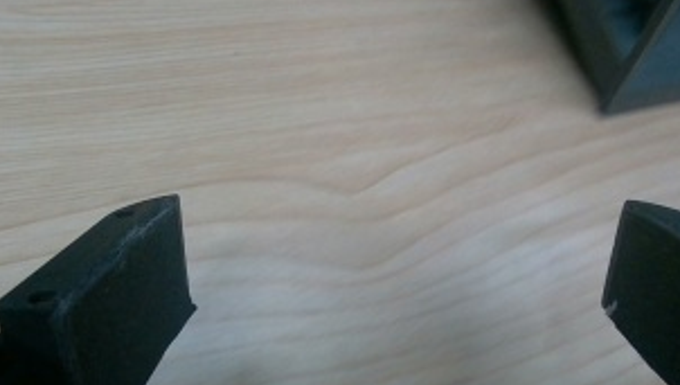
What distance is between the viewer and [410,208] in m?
0.14

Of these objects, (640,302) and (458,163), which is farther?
(458,163)

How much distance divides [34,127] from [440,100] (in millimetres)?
134

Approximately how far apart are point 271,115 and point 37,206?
0.243ft

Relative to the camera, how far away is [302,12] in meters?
0.20

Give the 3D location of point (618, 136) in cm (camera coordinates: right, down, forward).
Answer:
(9.4, -1.9, 16.3)

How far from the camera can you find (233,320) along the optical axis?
4.86 inches

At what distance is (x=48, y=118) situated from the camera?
0.16 metres

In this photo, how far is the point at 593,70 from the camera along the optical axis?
0.555 feet

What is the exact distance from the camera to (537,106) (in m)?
0.17

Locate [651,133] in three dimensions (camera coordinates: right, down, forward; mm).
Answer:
(107, -20, 165)

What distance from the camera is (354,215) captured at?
0.14 m

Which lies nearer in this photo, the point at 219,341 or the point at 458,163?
the point at 219,341

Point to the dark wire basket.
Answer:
[665, 30]

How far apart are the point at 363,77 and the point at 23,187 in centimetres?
11.3

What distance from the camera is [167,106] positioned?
0.17 meters

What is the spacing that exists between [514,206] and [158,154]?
0.11 meters

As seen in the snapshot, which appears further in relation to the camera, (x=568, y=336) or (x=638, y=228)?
(x=568, y=336)
